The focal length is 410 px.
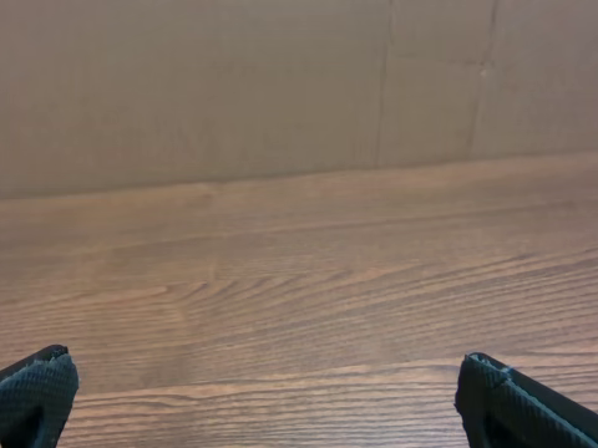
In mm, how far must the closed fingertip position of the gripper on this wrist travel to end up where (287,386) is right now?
210

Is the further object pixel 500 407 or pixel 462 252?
pixel 462 252

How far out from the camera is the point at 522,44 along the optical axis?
57.8 centimetres

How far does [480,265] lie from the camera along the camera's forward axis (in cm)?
41.1

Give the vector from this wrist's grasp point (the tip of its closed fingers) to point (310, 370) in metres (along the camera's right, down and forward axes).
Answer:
(0.016, 0.075, 0.206)

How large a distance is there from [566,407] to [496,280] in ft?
1.151

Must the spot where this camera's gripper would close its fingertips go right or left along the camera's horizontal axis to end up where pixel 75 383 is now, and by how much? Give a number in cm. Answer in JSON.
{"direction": "left", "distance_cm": 4.6}

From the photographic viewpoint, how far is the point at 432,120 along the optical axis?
24.11 inches

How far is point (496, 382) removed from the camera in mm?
84

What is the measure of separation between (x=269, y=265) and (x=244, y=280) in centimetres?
3.3

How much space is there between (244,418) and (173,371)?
0.070 m

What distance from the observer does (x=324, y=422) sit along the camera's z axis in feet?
0.868

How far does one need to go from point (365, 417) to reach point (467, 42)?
0.511 m

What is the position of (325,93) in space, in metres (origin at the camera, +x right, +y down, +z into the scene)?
(0.036, -0.182, 0.570)

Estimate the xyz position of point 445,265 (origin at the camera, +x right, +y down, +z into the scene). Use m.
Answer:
(0.144, 0.041, 0.412)

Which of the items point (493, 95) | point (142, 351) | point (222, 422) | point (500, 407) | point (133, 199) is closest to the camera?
point (500, 407)

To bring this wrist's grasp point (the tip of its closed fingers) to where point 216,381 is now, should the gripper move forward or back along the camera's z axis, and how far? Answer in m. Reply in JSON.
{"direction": "forward", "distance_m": 0.197}

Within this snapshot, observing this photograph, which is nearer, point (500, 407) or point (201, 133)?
point (500, 407)

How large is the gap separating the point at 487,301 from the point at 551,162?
374 mm

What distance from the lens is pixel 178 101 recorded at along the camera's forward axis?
0.546m

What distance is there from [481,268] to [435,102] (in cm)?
29.2

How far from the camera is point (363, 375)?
0.298 meters

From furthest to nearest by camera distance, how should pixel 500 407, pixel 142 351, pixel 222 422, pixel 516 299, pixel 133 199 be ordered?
pixel 133 199, pixel 516 299, pixel 142 351, pixel 222 422, pixel 500 407

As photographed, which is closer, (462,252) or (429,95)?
(462,252)

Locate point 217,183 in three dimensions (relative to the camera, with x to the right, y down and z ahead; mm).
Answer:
(-123, -60, 596)

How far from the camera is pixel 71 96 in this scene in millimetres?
522

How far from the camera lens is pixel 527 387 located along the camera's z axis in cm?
7.7
